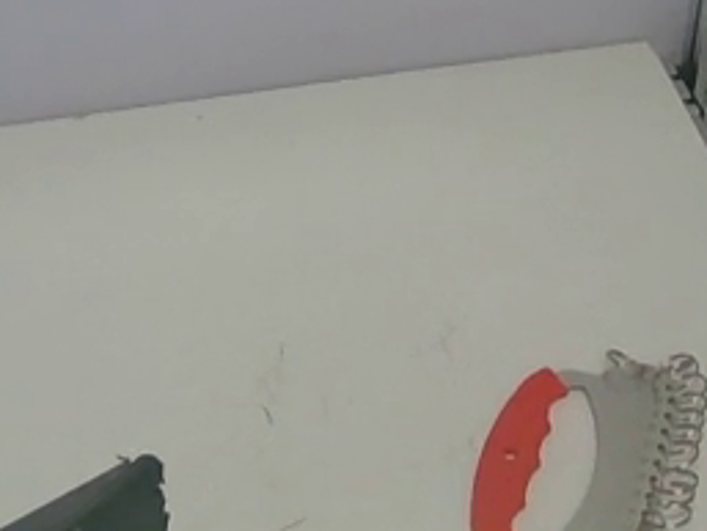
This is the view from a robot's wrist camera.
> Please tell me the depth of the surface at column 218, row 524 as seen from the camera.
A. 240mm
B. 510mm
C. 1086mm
B
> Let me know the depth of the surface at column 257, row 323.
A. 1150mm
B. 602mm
B
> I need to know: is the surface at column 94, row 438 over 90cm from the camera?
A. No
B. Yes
A
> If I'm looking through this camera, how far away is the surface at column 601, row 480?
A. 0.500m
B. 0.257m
A
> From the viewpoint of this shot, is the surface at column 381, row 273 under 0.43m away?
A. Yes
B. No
B
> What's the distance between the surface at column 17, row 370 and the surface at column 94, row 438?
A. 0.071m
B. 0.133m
A
